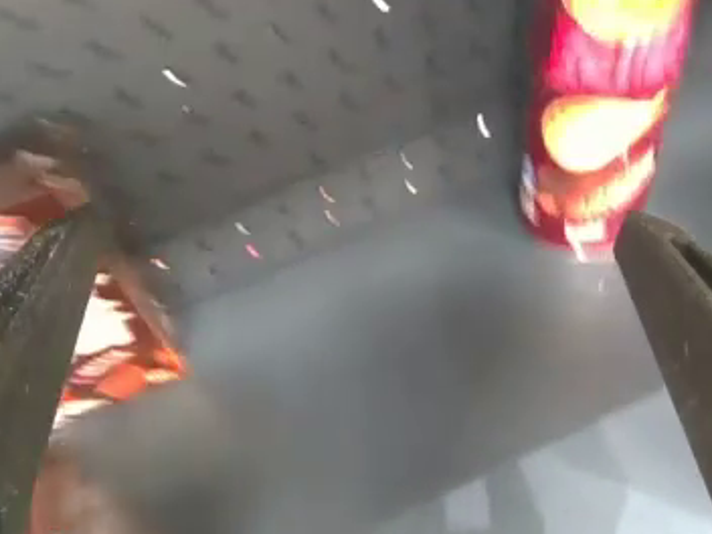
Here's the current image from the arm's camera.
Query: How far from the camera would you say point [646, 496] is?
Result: ~29.5 cm
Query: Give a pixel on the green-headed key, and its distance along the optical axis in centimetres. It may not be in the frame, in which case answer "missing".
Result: missing
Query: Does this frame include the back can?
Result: Yes
